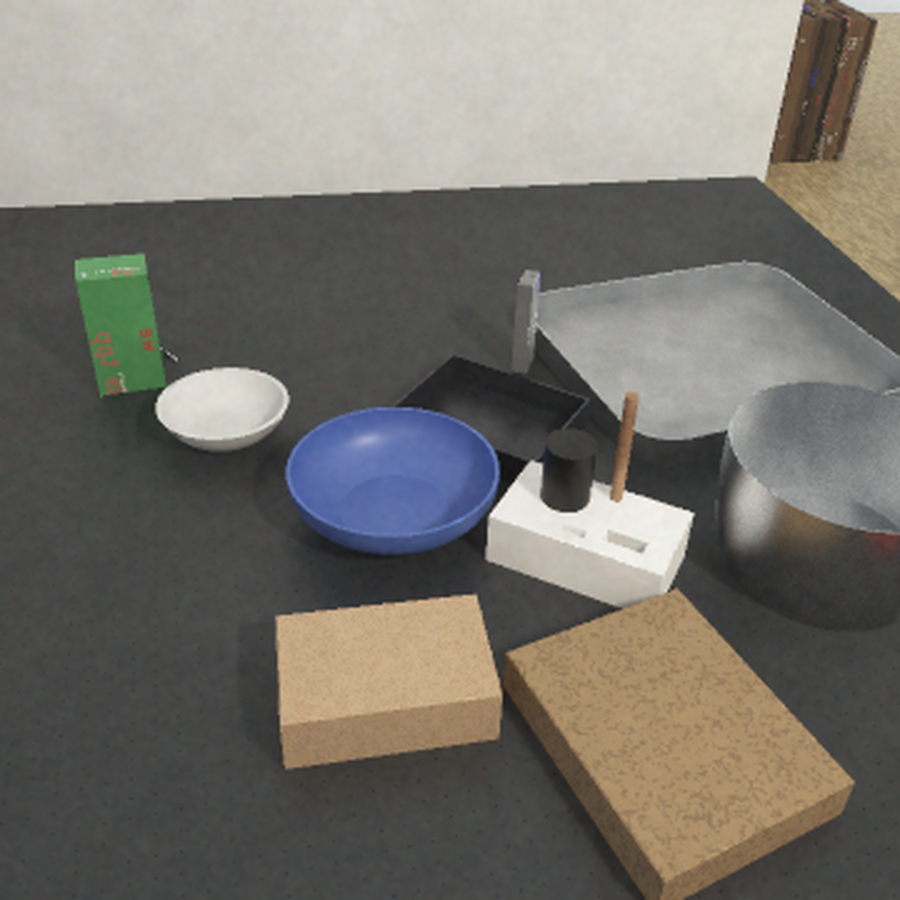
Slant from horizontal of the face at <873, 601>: 81°
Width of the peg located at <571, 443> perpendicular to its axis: 28 mm
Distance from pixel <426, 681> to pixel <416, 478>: 183 mm
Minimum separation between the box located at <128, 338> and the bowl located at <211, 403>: 29 mm
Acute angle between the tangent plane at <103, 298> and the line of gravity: 0°
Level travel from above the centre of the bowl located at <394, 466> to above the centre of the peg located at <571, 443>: 97 mm
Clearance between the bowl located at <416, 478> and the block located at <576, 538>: 5 mm
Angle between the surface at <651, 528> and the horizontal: 1°
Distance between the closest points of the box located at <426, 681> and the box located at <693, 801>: 8 mm
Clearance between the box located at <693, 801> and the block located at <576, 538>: 4 mm
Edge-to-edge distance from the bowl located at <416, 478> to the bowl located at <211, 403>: 33 mm
